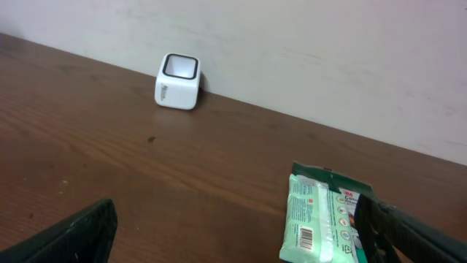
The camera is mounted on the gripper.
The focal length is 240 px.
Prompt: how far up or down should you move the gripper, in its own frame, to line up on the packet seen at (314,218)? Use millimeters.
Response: Down: 147 mm

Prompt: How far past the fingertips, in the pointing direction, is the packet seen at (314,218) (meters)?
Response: 0.147 m

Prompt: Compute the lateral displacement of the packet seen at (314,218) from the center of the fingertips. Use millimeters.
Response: Right: 100 mm

